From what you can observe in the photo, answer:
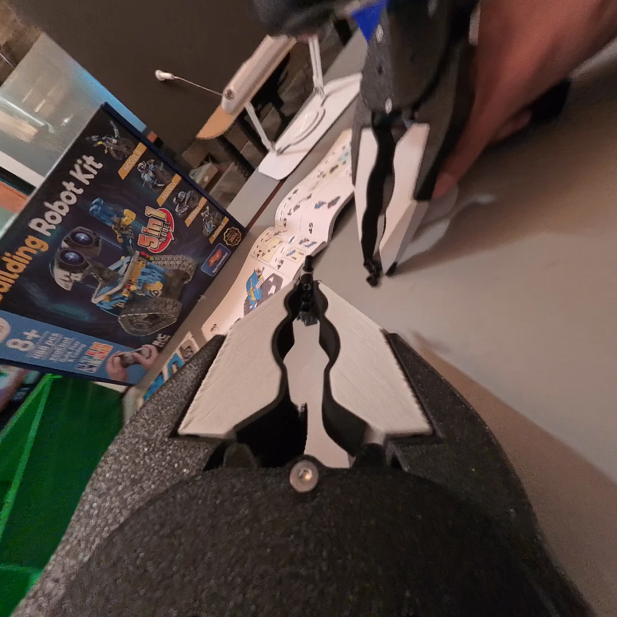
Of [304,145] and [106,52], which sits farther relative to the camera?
[304,145]

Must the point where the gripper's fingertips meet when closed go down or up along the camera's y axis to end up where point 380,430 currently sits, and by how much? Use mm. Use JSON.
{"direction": "down", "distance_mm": 45}

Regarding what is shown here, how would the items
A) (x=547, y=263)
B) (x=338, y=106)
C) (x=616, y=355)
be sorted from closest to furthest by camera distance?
(x=616, y=355), (x=547, y=263), (x=338, y=106)

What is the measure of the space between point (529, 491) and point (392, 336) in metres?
0.10

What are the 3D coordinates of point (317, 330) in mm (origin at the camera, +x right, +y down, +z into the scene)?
(8, 20, 240)

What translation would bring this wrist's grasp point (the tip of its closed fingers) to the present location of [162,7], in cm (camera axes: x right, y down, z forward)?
(-17.7, -35.0, 16.1)

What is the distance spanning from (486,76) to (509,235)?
0.09 meters

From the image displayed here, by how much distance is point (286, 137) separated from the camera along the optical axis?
20.54 inches

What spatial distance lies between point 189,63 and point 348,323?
0.43m

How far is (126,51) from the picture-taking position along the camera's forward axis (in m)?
0.32

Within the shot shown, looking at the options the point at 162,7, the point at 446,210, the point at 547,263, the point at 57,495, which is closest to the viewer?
the point at 547,263

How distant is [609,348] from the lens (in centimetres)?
12.2

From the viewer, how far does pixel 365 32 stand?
47.7 centimetres

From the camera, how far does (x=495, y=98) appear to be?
15.0 cm

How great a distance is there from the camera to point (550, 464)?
117mm

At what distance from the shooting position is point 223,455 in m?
0.06

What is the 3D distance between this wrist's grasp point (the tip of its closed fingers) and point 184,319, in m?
0.35

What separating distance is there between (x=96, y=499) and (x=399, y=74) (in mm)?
227

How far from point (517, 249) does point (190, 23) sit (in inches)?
17.74

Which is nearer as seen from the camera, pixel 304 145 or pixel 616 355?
pixel 616 355

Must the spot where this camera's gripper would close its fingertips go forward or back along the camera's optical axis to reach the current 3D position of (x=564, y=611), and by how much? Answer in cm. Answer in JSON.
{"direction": "back", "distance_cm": 11.3}

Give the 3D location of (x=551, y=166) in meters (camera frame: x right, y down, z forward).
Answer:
(0.166, -0.097, 0.177)

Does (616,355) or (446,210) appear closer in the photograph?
(616,355)

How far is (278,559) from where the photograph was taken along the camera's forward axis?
41mm

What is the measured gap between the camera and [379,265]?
0.744ft

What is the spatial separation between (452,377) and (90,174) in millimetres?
411

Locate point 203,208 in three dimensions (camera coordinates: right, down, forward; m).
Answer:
(-0.155, -0.148, 0.383)
